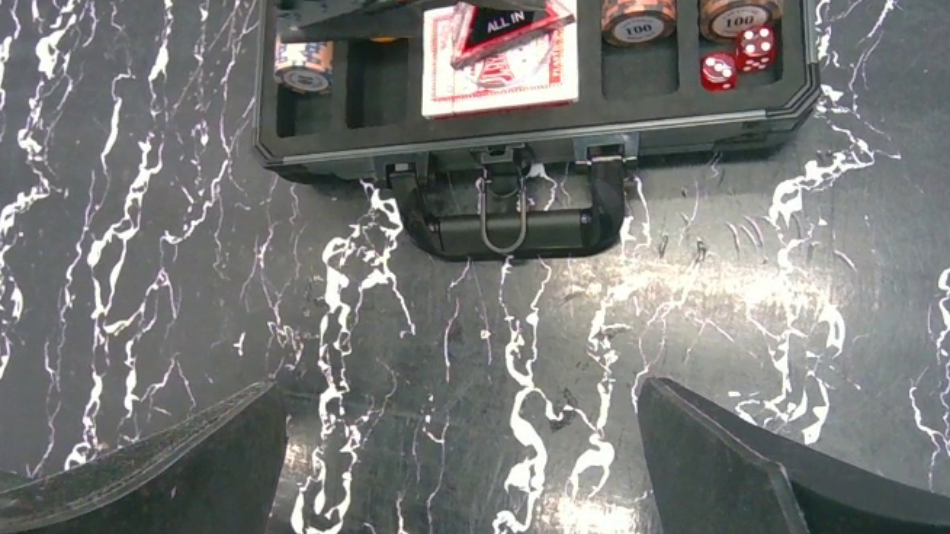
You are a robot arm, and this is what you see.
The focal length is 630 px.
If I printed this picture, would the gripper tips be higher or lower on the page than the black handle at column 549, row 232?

lower

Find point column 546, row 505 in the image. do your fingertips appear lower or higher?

higher

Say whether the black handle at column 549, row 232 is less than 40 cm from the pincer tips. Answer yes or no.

yes

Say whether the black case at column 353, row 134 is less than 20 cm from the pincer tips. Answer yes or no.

no

